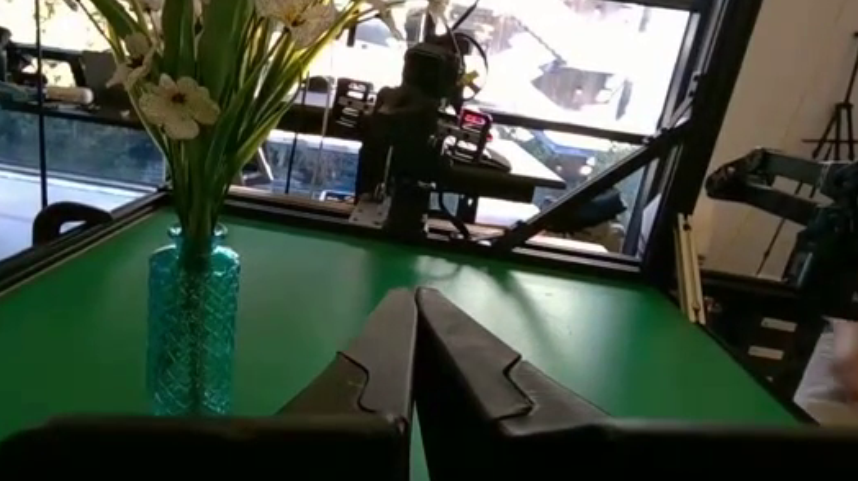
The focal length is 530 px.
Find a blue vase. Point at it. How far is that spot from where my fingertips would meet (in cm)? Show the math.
Where the fingertips would meet: pixel (415, 309), depth: about 11.0 cm
Blue vase: pixel (192, 280), depth: about 32.1 cm
Ahead = object depth - fingertip depth = 32.1 - 11.0 = 21.1 cm
Right of the fingertips: about -11.6 cm
Down from the fingertips: about 1.9 cm
Distance = sqrt(ahead^2 + right^2 + down^2) = sqrt(21.1^2 + (-11.6)^2 + 1.9^2) = 24.2 cm
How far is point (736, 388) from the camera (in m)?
0.499
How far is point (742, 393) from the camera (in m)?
0.493
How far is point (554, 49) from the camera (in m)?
3.105
